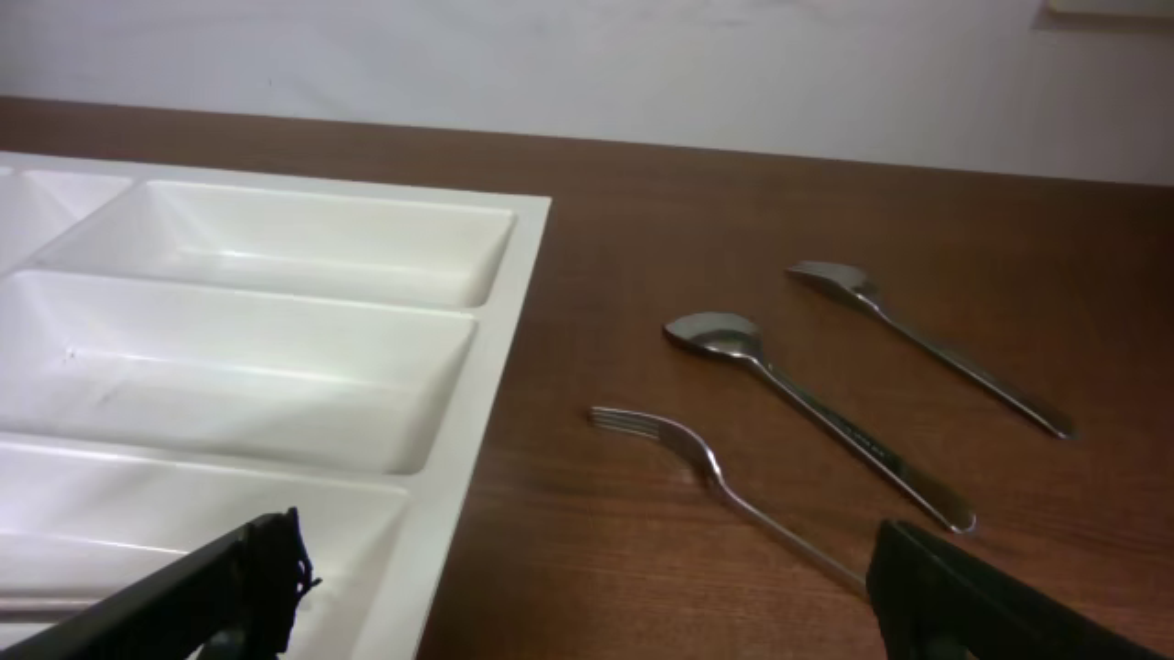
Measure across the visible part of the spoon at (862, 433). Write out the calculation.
True span ≈ 17.7 cm
Edges: (686, 315), (969, 505)
Span in the image = √((969 − 686)² + (505 − 315)²) = 341 px
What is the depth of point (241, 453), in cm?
28.6
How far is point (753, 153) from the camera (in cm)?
58.6
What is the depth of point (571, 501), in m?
0.275
